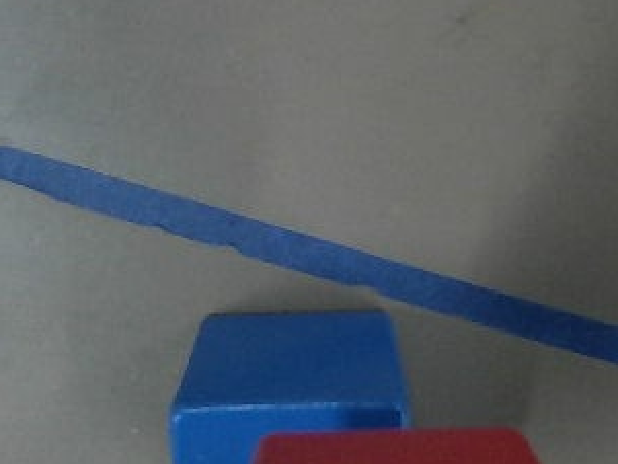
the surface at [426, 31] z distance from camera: 22 cm
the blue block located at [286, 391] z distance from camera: 20 cm
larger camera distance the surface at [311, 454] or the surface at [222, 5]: The surface at [222, 5]
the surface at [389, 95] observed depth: 23 cm
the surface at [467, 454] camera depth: 16 cm
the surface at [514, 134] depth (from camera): 23 cm
